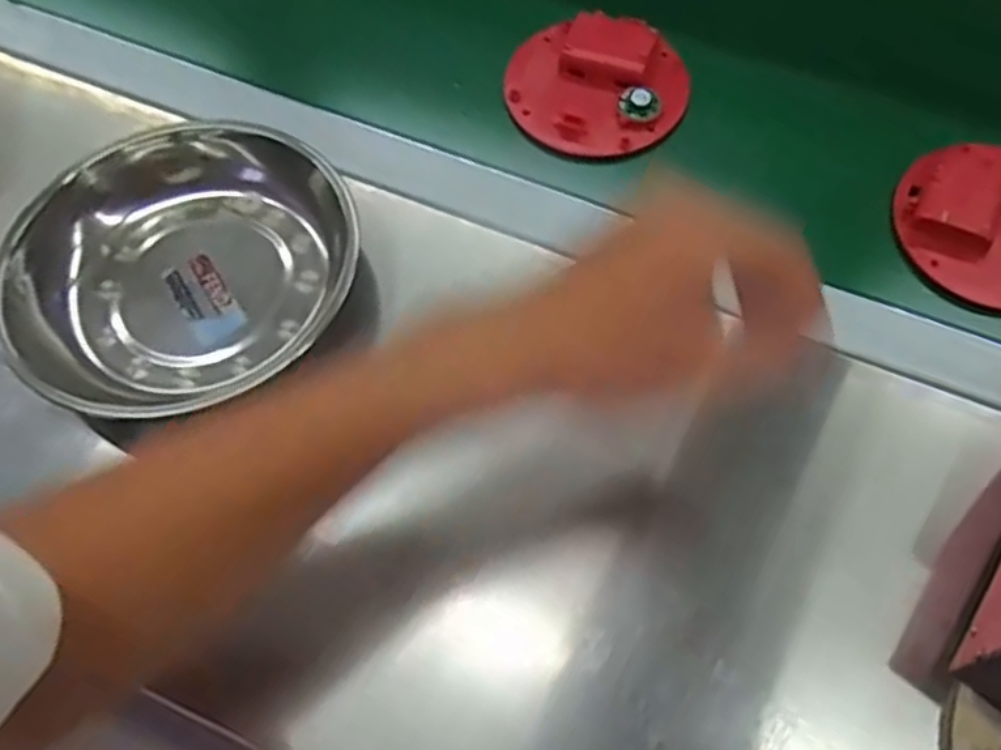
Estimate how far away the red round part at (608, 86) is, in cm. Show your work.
Opposite edges: (502, 87), (690, 87)
True size ≈ 12.6 cm
Apparent size = 690 − 502 = 188 px
Focal length ≈ 820 px
Depth = focal length × true size ÷ apparent size = 820 × 12.6 ÷ 188 = 55.0 cm
